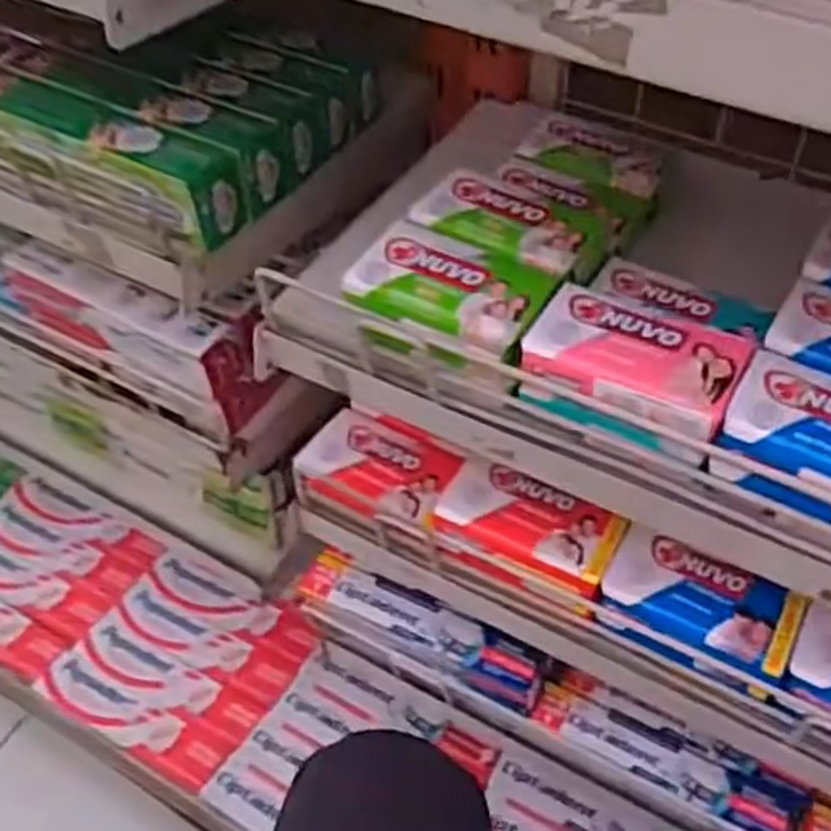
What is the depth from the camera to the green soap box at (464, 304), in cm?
40.2
